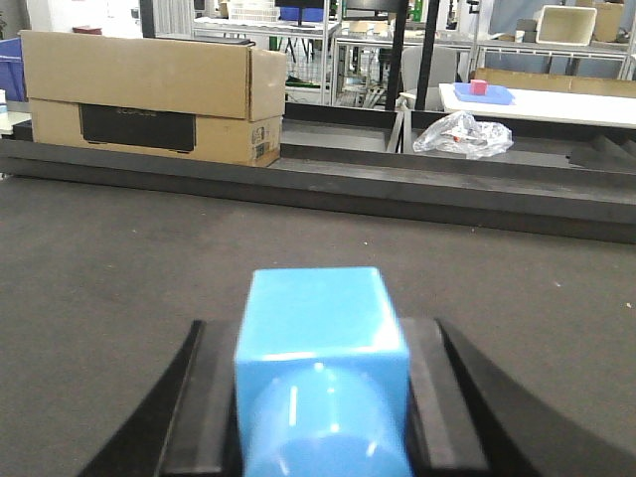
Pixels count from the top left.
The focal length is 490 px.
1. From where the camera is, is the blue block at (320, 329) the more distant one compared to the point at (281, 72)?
no
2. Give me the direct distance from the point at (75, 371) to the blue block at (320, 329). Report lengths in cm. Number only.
55.5
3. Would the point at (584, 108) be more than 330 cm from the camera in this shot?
no
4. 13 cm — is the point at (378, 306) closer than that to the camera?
yes
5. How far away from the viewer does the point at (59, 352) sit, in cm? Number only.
58.0
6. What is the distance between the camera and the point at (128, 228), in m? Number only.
0.854
